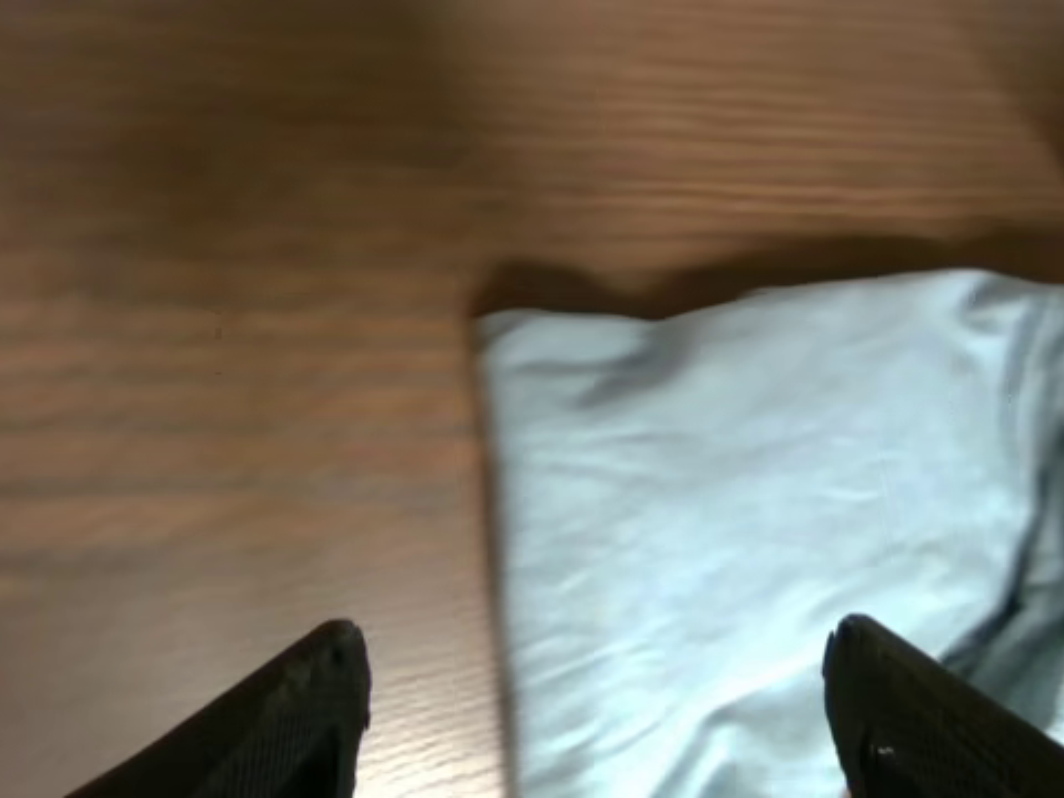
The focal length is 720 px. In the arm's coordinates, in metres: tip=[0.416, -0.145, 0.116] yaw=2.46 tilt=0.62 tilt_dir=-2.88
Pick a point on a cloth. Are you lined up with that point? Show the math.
Cloth: at (896, 446)
Spot straight below the gripper: (432, 526)
Offset right in the image ≈ 0.165 m
Offset up in the image ≈ 0.023 m
Image right, in the arm's axes = (cos(yaw), sin(yaw)) = (cos(2.46), sin(2.46)) = (-0.777, 0.630)
Image up, in the arm's axes = (-sin(yaw), cos(yaw)) = (-0.630, -0.777)
Move = offset right × image right + offset up × image up = 0.165 × (-0.777, 0.630) + 0.023 × (-0.630, -0.777) = (-0.143, 0.086) m
New position = tip + move = (0.416, -0.145) + (-0.143, 0.086) = (0.273, -0.059) m
Length of the move = √((-0.143)² + 0.086²) = 0.167 m
Lined up (within 0.02 m)? 0.167 ≥ 0.02, so no
